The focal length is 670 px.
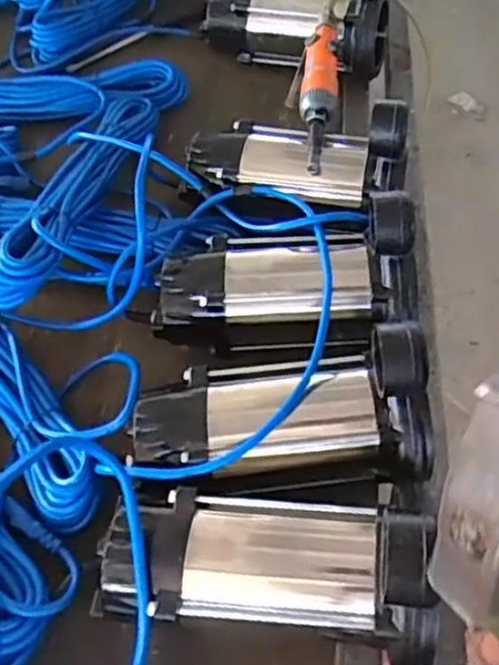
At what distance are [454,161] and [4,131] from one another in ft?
4.559

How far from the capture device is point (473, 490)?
26.0cm

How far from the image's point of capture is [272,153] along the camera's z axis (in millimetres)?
706

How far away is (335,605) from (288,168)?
0.431 meters

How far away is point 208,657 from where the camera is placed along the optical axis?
538mm

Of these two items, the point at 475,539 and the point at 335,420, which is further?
the point at 335,420

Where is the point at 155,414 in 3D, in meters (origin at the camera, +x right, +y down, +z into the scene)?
(-0.072, 0.063, 0.549)

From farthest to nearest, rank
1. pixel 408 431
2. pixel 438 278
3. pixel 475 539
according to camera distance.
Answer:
pixel 438 278, pixel 408 431, pixel 475 539

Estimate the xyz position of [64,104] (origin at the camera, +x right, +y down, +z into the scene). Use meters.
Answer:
(-0.230, -0.286, 0.838)

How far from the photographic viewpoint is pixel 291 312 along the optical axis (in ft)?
2.016

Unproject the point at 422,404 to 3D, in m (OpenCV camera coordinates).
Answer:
(0.131, 0.053, 0.503)

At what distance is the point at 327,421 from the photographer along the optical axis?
0.548m

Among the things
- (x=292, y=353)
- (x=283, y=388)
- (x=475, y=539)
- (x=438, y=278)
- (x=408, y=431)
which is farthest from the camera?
(x=438, y=278)

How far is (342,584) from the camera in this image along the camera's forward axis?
484mm

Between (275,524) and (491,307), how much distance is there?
1.353m

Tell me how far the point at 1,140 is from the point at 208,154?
0.870 feet

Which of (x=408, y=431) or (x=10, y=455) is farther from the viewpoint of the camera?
(x=10, y=455)

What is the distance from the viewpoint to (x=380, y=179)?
2.134 ft

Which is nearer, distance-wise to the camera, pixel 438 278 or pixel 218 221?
pixel 218 221

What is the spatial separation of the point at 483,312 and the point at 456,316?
0.072 m

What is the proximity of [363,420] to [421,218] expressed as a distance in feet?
1.061

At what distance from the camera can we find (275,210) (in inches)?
27.11

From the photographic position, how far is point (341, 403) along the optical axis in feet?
1.810
